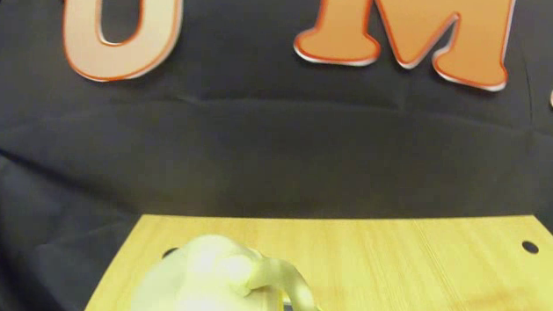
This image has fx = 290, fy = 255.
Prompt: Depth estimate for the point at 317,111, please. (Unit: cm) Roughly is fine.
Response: About 46 cm

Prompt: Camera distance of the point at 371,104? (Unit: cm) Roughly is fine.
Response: About 44 cm

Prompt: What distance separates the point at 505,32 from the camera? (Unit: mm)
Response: About 291 mm

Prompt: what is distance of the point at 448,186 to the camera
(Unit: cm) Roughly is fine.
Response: About 52 cm

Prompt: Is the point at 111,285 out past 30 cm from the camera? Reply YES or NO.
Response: YES

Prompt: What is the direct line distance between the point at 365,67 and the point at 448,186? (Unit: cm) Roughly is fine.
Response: About 35 cm

